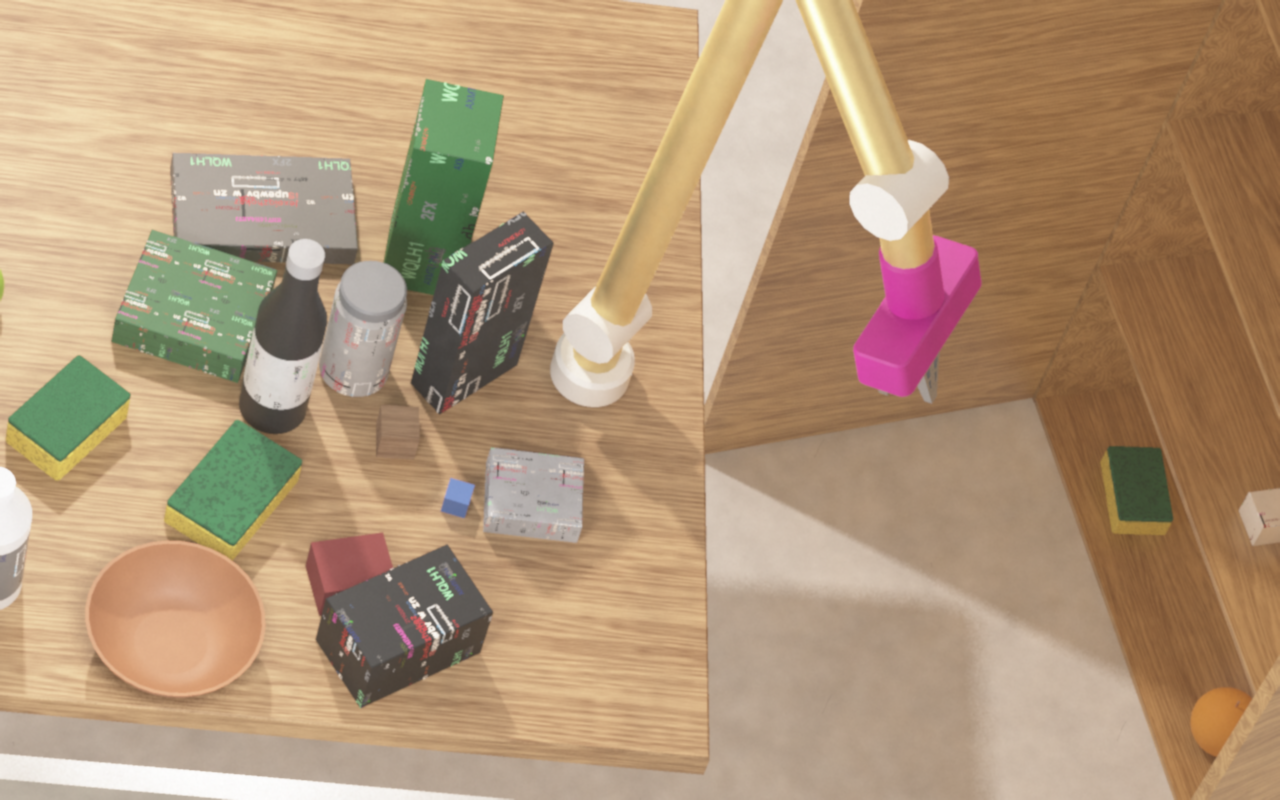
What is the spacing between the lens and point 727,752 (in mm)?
4577

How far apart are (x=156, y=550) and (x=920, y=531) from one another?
1265mm

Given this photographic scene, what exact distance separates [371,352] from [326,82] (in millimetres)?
358

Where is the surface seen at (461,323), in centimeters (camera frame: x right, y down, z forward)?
(-15.3, -6.5, 379.3)

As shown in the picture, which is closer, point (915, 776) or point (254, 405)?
point (254, 405)

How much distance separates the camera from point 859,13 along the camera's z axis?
4.143 m

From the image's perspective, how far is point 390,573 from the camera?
372.3cm

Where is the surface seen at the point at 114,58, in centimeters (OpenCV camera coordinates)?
(-48.0, -31.2, 405.4)

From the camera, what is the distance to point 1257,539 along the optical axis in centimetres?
451.1

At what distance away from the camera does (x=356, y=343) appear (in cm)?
382.6

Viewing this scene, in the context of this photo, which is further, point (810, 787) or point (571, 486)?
point (810, 787)

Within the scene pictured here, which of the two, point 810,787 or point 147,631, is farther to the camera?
point 810,787

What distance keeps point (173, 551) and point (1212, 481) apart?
4.206 feet

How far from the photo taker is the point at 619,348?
152.29 inches

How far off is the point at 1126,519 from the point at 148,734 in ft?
3.579

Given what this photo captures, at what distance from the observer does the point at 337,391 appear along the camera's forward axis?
3891mm

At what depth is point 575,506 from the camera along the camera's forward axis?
3.847 m

